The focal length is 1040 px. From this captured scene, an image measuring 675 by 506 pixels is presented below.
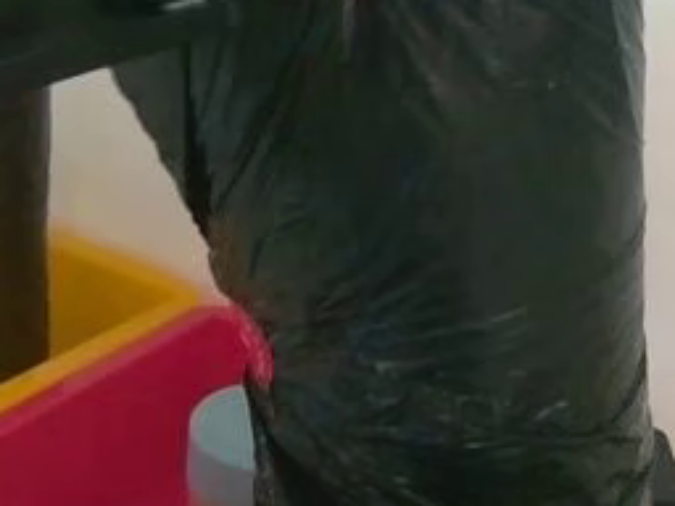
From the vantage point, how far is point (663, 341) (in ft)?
1.135

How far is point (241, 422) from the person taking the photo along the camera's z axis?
1.057ft

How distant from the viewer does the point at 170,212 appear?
1.451ft

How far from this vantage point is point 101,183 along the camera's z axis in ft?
1.511

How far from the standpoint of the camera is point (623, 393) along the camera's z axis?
0.373 feet

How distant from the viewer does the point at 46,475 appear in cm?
35.5

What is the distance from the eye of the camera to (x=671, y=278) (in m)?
0.337

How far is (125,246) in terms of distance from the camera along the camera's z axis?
46.4cm

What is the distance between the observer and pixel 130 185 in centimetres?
45.1
